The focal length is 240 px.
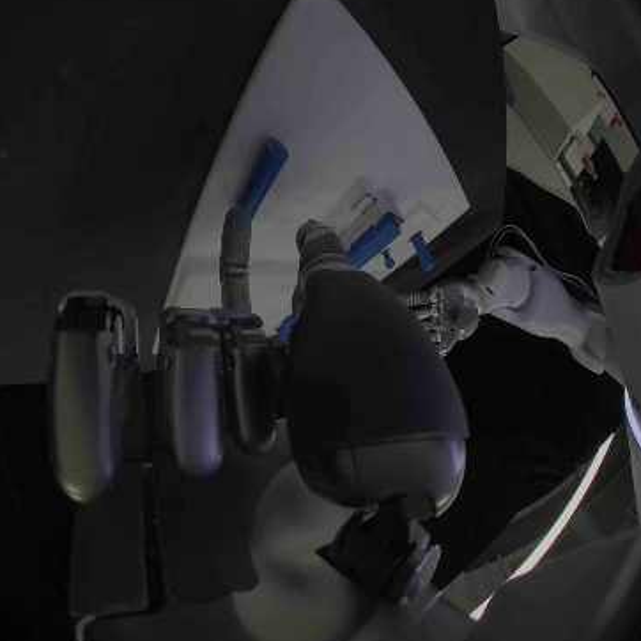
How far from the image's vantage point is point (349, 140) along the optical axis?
140 millimetres

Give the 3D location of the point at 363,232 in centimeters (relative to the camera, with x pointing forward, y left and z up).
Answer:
(21.9, -4.2, 6.5)

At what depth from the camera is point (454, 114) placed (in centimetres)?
15.6

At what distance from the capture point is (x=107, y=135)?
69mm

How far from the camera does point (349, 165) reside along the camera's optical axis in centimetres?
15.9

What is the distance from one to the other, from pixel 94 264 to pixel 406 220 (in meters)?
0.317

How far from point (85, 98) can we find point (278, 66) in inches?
3.66

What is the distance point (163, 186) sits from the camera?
0.362 feet

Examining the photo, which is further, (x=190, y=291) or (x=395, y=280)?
(x=395, y=280)

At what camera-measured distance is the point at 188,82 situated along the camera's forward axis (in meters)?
0.073

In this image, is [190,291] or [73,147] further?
[190,291]

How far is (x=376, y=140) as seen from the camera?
0.149 metres

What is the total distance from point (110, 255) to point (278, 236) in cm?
13.8

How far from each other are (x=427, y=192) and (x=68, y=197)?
1.057ft

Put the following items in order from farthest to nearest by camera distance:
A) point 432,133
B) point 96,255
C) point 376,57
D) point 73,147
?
point 432,133
point 96,255
point 376,57
point 73,147

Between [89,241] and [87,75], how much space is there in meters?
0.098

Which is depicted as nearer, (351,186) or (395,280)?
(351,186)

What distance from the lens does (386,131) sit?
145 millimetres

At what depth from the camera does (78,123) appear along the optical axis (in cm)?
5.5

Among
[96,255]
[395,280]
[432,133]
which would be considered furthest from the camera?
[395,280]

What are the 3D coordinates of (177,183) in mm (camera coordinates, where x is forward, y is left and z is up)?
(114, 83, 65)

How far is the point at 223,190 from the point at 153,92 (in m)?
0.066

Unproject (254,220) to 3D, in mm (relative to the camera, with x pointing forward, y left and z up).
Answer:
(164, 48, 59)
